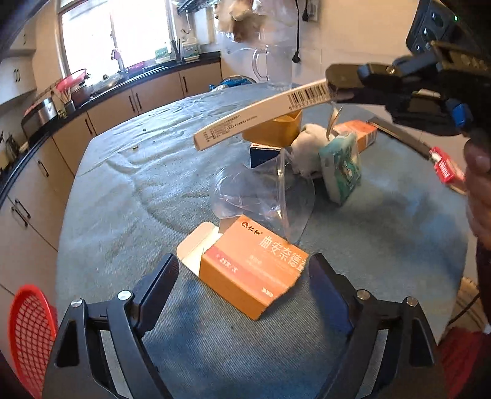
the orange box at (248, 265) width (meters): 0.06
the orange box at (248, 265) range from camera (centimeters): 11
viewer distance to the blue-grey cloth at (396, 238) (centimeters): 14
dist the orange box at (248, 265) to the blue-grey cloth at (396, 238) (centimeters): 15
